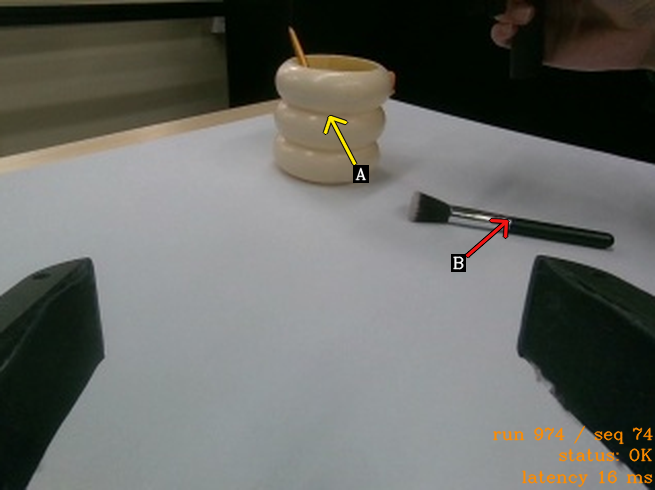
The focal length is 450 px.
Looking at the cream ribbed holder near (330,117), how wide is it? 96 millimetres
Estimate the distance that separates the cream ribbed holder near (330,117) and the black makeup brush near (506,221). 163 millimetres
